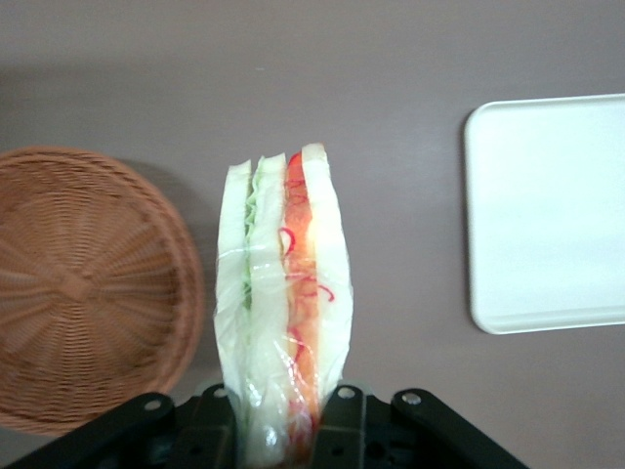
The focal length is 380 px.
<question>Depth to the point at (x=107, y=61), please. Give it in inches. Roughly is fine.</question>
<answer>The camera is 16 in from the point at (x=107, y=61).</answer>
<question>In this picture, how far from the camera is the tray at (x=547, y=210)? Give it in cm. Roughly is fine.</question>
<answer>That's 44 cm.</answer>
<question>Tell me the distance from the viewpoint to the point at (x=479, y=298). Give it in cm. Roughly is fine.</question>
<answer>44 cm from the camera.</answer>
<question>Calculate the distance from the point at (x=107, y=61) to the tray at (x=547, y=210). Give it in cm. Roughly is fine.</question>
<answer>Straight line: 52 cm.</answer>
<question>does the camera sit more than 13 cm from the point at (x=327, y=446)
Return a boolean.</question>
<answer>False</answer>
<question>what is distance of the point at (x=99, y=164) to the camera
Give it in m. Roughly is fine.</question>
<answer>The depth is 0.36 m.</answer>
